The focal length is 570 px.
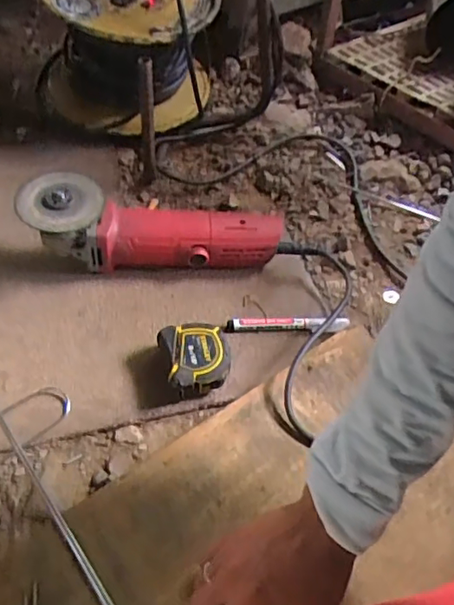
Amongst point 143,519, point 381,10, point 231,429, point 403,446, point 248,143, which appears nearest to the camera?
point 403,446

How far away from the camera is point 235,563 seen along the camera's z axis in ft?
1.281

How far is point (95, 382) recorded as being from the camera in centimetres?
58.8

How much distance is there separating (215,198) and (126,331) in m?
0.270

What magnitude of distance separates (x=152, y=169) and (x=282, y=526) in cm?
52.9

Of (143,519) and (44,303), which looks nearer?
(143,519)

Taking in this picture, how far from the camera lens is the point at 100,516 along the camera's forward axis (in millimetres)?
450

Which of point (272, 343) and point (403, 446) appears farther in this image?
point (272, 343)

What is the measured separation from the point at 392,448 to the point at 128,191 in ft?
1.813

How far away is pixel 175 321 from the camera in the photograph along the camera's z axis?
0.650m

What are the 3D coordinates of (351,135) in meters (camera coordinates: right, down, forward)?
(0.192, -0.258, 0.934)

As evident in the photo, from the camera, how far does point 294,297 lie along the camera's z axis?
69.4 centimetres

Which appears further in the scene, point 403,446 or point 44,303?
point 44,303

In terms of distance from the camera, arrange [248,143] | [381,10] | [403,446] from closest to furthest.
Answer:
[403,446] → [248,143] → [381,10]

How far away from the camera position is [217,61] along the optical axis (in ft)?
3.250

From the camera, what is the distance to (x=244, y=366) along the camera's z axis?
63.3 cm

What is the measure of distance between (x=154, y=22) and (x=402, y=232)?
418mm

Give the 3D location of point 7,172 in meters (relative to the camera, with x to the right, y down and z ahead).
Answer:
(-0.286, -0.168, 0.749)

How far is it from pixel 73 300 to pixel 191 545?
1.019 feet

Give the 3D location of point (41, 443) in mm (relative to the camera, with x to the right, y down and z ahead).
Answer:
(-183, 139, 545)

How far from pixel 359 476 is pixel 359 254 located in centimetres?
42.9

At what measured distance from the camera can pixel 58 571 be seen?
0.420m

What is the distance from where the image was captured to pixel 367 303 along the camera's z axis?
0.720m
